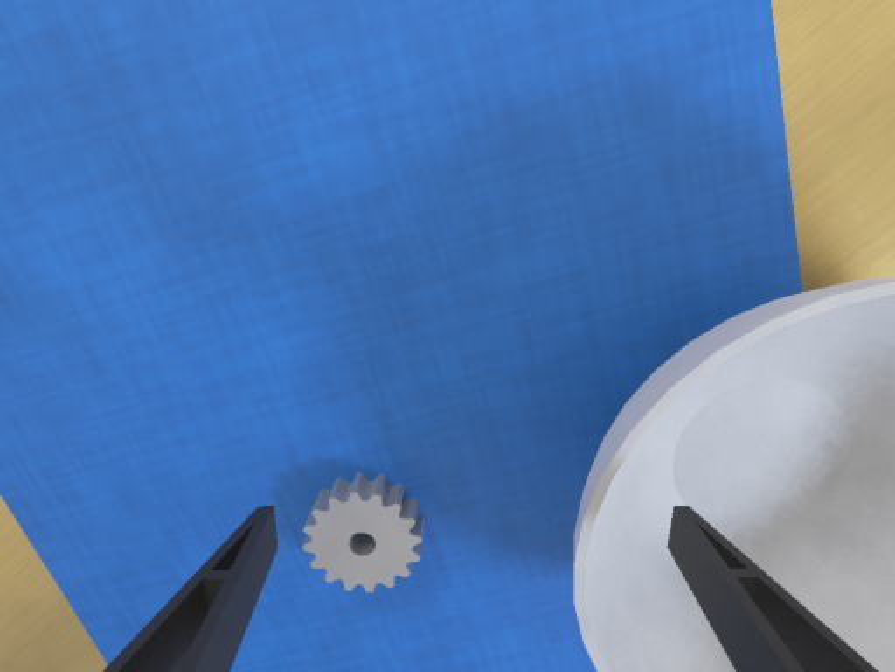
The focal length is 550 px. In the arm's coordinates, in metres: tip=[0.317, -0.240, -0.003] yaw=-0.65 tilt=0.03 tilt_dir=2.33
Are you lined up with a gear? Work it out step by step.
Gear: at (371, 517)
Spot straight below the gripper: (469, 427)
Error right in the picture ≈ -0.035 m
Error up in the picture ≈ -0.030 m
Picture right, in the arm's axes = (cos(yaw), sin(yaw)) = (cos(-0.65), sin(-0.65)) = (0.796, -0.605)
Picture up, in the arm's axes = (-sin(yaw), cos(yaw)) = (0.605, 0.796)
Move = error right × picture right + error up × picture up = -0.035 × (0.796, -0.605) + (-0.030) × (0.605, 0.796) = (-0.046, -0.003) m
New position = tip + move = (0.317, -0.240) + (-0.046, -0.003) = (0.271, -0.243) m
Distance to move = √((-0.046)² + (-0.003)²) = 0.046 m
Lined up (within 0.02 m)? 0.046 ≥ 0.02, so no
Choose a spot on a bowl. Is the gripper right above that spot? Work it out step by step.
Bowl: at (756, 476)
Spot straight below the gripper: (469, 427)
Error right in the picture ≈ 0.106 m
Error up in the picture ≈ -0.017 m
Picture right, in the arm's axes = (cos(yaw), sin(yaw)) = (cos(-0.65), sin(-0.65)) = (0.796, -0.605)
Picture up, in the arm's axes = (-sin(yaw), cos(yaw)) = (0.605, 0.796)
Move = error right × picture right + error up × picture up = 0.106 × (0.796, -0.605) + (-0.017) × (0.605, 0.796) = (0.074, -0.078) m
New position = tip + move = (0.317, -0.240) + (0.074, -0.078) = (0.391, -0.318) m
Distance to move = √(0.074² + (-0.078)²) = 0.108 m
Lined up (within 0.02 m)? 0.108 ≥ 0.02, so no
